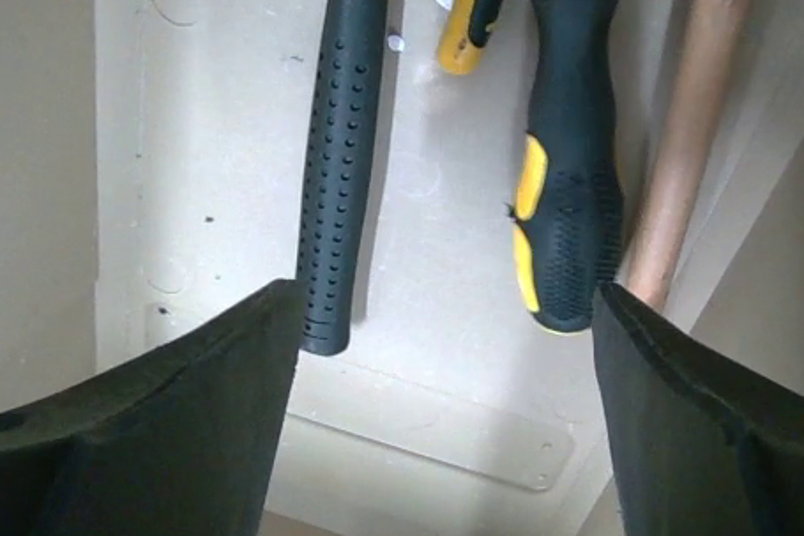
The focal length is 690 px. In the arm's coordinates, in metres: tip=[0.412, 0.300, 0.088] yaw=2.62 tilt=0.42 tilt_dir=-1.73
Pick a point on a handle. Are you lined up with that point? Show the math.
Handle: pixel (348, 75)
Spot straight below the gripper: (486, 182)
Gap right in the picture ~ -0.034 m
Gap up in the picture ~ 0.036 m
Picture right, in the arm's axes = (cos(yaw), sin(yaw)) = (cos(2.62), sin(2.62)) = (-0.867, 0.498)
Picture up, in the arm's axes = (-sin(yaw), cos(yaw)) = (-0.498, -0.867)
Move = gap right * picture right + gap up * picture up = -0.034 * (-0.867, 0.498) + 0.036 * (-0.498, -0.867) = (0.012, -0.048) m
New position = tip + move = (0.412, 0.300) + (0.012, -0.048) = (0.424, 0.252) m
Distance to move = sqrt(0.012**2 + (-0.048)**2) = 0.049 m
Lined up (within 0.02 m)? 0.049 >= 0.02, so no
